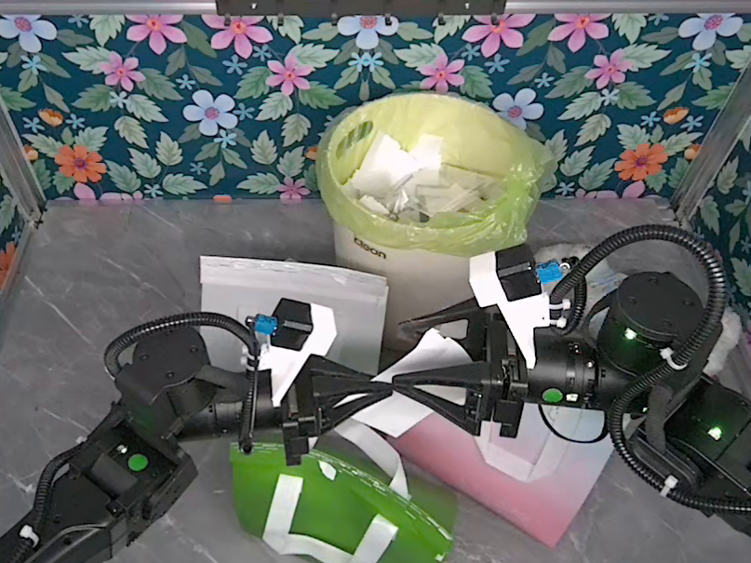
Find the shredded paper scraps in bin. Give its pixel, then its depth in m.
(416, 181), 1.018 m
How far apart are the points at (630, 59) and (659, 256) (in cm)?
33.9
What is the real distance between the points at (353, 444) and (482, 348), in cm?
23.5
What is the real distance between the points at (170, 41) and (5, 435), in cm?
61.8
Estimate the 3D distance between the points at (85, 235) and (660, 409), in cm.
97.6
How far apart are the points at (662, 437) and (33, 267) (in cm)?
101.4
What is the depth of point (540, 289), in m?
0.498
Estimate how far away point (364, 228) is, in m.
0.827
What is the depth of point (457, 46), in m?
1.030
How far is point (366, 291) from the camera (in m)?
0.829
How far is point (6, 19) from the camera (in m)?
0.987
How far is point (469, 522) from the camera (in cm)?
87.0
